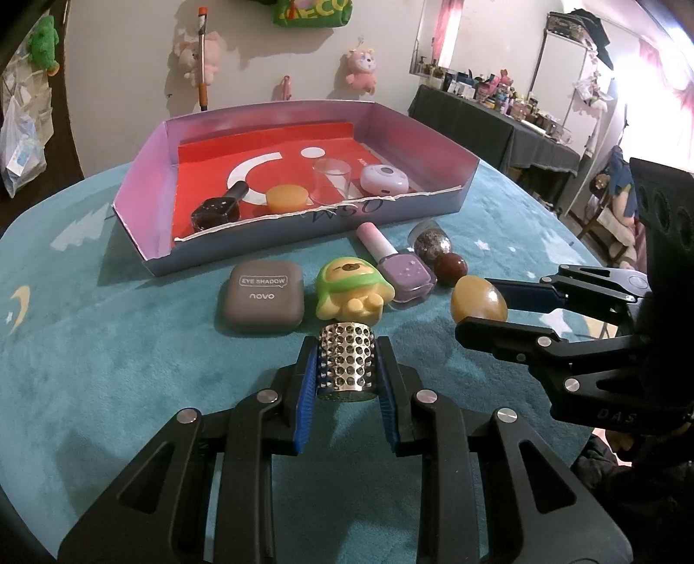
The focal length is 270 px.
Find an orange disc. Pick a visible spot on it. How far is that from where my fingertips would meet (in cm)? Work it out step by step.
Where the fingertips would meet: pixel (344, 346), depth ≈ 13.1 cm
Orange disc: pixel (285, 198), depth ≈ 21.5 cm
Ahead = object depth - fingertip depth = 21.5 - 13.1 = 8.4 cm
Right of the fingertips ≈ -4.9 cm
Down from the fingertips ≈ -10.0 cm
Total distance = sqrt(ahead^2 + right^2 + down^2) = sqrt(8.4^2 + (-4.9)^2 + (-10.0)^2) = 13.9 cm
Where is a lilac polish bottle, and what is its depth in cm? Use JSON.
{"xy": [399, 265], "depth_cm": 18.0}
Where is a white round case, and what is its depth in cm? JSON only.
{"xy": [384, 179], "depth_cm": 25.2}
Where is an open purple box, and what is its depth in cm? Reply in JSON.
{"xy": [143, 191], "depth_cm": 16.7}
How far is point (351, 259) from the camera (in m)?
0.163
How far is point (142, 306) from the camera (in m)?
0.148
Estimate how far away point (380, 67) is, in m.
1.070
